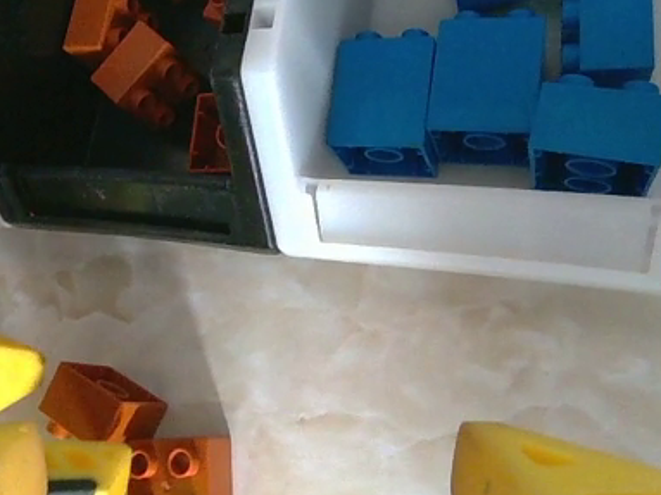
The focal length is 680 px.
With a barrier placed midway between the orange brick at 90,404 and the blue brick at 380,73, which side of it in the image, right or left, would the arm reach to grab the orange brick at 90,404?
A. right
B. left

B

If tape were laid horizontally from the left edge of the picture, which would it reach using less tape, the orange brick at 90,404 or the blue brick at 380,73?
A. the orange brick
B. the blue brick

A

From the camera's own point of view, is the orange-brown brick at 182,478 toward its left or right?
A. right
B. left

B

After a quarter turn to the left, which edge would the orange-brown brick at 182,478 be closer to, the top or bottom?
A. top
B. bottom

B

